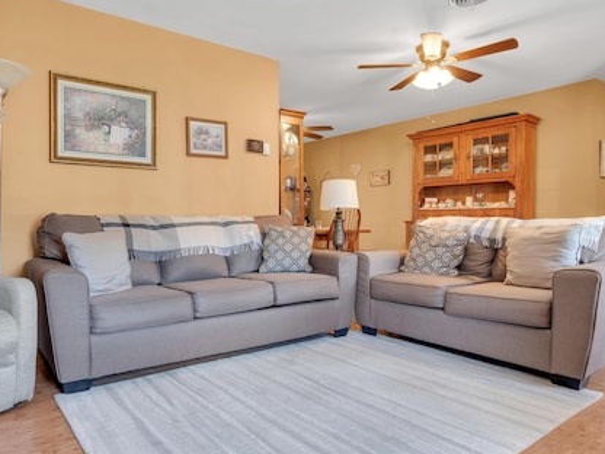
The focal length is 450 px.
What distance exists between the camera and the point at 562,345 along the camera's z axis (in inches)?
97.1

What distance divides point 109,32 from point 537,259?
3343 mm

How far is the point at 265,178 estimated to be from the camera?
14.2 feet

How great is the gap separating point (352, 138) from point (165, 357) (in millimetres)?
6227

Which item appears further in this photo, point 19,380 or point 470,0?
point 470,0

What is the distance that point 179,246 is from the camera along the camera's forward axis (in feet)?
10.3

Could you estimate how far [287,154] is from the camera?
17.2ft

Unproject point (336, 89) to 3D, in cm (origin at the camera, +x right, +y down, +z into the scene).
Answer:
(38, -162, 540)

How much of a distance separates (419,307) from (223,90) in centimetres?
246

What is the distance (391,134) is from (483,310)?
16.4 ft

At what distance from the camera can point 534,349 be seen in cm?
258

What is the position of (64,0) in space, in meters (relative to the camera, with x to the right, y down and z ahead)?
(-1.68, -1.60, 3.04)

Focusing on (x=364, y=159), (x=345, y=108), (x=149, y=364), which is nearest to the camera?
(x=149, y=364)

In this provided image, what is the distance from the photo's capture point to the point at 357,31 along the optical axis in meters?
3.78

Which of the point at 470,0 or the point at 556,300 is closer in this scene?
the point at 556,300

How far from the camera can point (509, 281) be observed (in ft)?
9.97

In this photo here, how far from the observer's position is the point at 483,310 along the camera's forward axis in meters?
2.77

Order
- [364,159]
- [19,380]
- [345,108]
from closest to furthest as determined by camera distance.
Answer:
1. [19,380]
2. [345,108]
3. [364,159]

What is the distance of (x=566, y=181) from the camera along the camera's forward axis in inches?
218

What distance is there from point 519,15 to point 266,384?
3.26m

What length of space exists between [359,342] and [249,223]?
125 cm

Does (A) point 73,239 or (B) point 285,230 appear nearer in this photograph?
(A) point 73,239

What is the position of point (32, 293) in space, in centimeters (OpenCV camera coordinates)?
(-125, 31, 197)
